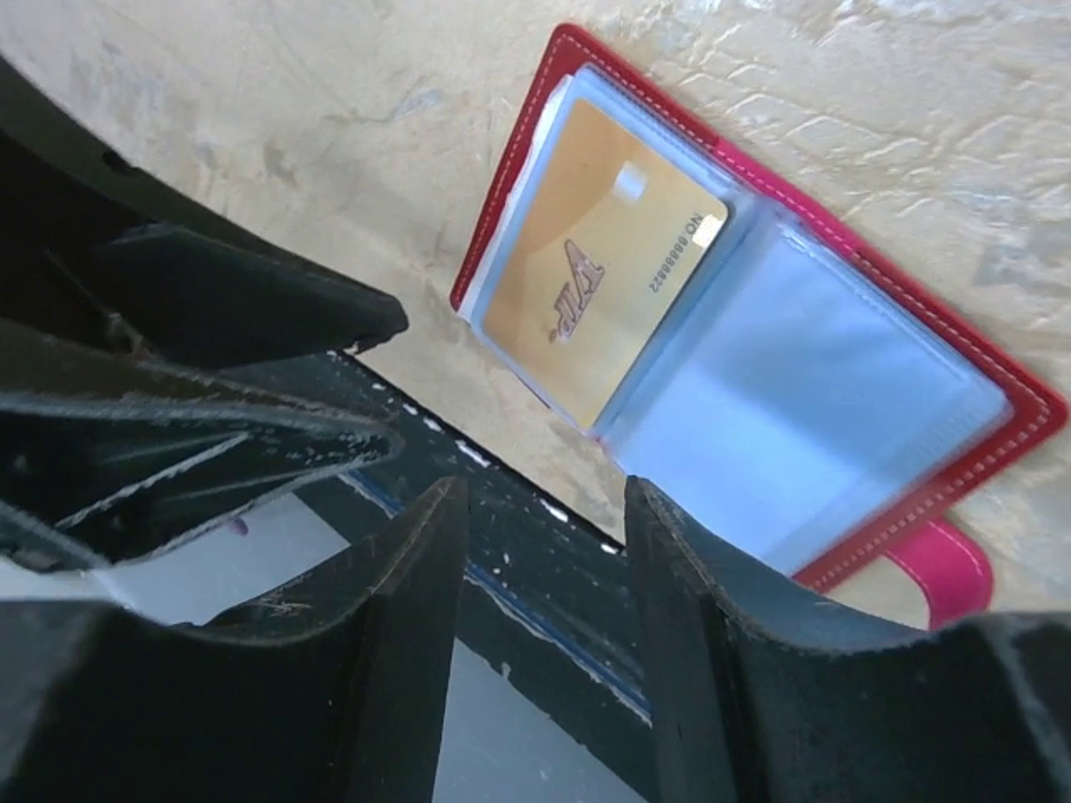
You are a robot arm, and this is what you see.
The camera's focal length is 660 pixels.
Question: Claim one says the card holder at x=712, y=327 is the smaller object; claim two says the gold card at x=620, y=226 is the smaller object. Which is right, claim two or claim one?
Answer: claim two

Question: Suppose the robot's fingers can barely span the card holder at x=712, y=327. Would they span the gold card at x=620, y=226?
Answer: yes

